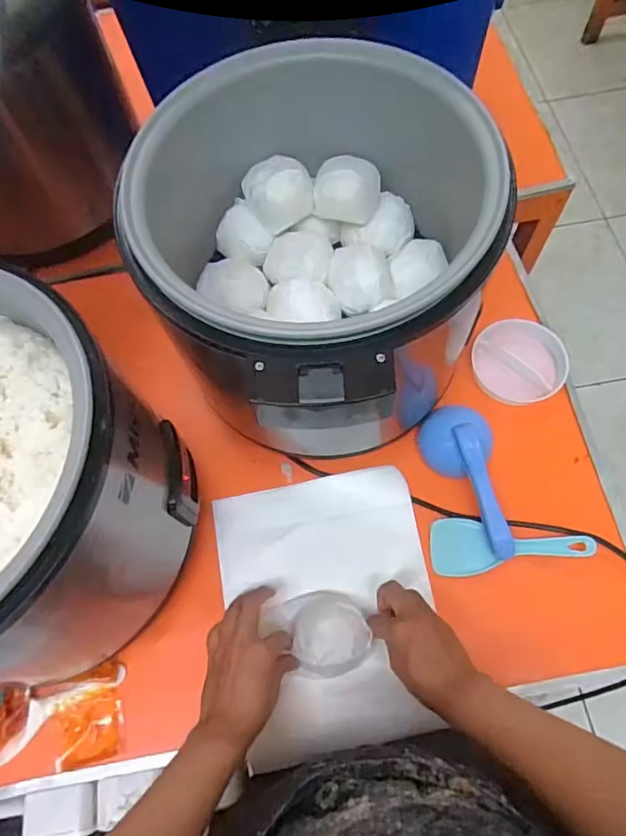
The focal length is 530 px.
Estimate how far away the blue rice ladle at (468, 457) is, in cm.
66.3
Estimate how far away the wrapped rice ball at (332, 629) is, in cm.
61.4
